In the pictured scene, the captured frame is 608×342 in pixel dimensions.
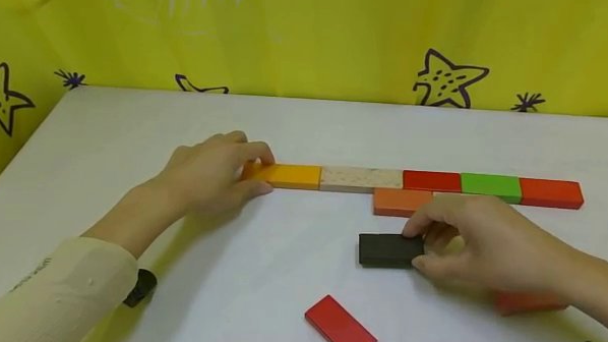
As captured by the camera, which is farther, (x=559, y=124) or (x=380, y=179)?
(x=559, y=124)

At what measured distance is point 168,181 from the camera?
420 millimetres

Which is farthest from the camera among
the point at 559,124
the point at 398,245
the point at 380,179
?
the point at 559,124

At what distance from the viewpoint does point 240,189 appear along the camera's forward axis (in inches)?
19.46

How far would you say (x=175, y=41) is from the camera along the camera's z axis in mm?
587

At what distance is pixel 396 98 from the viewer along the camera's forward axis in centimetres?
61.4

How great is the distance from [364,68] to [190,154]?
0.248m

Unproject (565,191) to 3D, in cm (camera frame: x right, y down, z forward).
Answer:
(26.7, 2.4, 49.0)

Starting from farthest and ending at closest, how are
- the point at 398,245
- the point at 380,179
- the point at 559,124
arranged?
the point at 559,124 > the point at 380,179 > the point at 398,245

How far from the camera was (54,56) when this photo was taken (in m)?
0.633

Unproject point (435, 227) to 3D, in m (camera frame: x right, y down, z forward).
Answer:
(0.125, 0.059, 0.455)

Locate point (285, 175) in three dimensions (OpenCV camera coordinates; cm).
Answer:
(-2.0, 0.5, 53.1)

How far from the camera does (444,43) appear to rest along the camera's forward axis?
0.535 m

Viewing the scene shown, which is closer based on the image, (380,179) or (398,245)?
(398,245)

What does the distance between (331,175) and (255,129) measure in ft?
0.412

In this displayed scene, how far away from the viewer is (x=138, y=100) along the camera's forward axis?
2.091ft

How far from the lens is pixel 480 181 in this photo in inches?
20.04

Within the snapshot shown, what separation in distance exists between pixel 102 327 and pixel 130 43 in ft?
1.221

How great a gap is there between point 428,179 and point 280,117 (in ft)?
0.680

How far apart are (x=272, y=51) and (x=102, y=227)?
312 mm

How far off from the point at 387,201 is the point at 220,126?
232mm

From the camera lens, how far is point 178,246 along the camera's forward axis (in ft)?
1.589
